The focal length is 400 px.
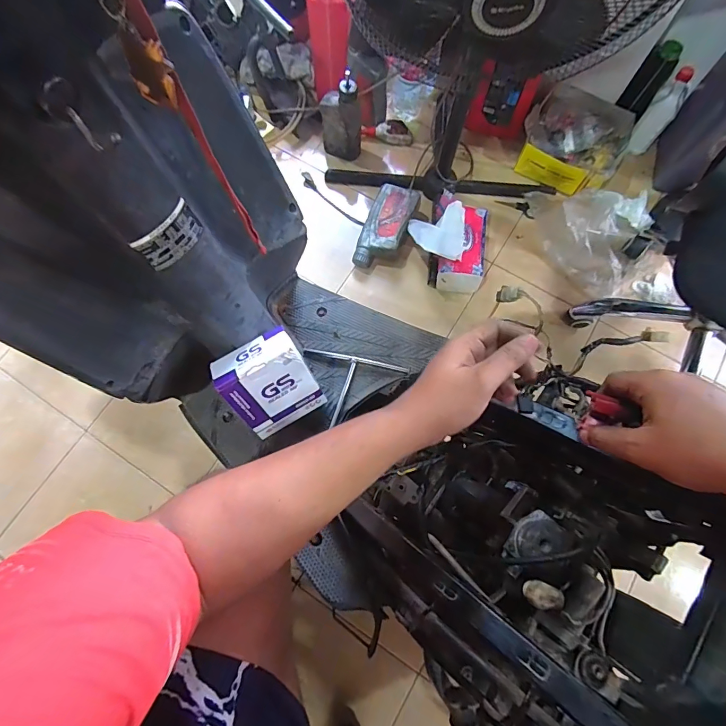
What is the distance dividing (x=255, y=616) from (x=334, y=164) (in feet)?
3.718

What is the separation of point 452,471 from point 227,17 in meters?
1.269

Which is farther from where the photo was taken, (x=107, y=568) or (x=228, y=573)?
(x=228, y=573)

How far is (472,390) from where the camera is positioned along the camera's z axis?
32.2 centimetres

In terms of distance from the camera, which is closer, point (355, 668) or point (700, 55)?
point (355, 668)

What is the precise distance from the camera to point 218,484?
33.0 cm

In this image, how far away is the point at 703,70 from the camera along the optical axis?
101.3cm

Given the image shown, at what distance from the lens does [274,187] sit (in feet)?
1.910

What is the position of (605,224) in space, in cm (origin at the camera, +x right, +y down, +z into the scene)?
(64.8, -37.1, 107.2)

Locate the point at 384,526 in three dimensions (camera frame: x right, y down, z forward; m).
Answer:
(0.024, 0.180, 0.439)

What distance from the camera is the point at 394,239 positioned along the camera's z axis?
1.004 m

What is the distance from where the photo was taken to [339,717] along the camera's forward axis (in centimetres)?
78.6

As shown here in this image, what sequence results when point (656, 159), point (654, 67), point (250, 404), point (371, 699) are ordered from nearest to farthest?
point (250, 404)
point (371, 699)
point (654, 67)
point (656, 159)

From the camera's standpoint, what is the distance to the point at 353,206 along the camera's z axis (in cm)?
127.9

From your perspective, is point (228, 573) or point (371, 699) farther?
point (371, 699)

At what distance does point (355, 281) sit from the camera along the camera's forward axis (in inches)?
41.14

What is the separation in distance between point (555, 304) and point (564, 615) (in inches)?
29.50

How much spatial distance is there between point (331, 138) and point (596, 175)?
69.6 centimetres

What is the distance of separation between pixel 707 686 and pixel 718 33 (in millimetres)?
1362

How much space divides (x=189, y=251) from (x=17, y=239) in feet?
0.552

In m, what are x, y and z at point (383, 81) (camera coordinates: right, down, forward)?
(0.054, -0.730, 1.039)

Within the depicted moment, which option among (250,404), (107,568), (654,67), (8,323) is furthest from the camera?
(654,67)

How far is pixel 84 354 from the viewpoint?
0.507 metres
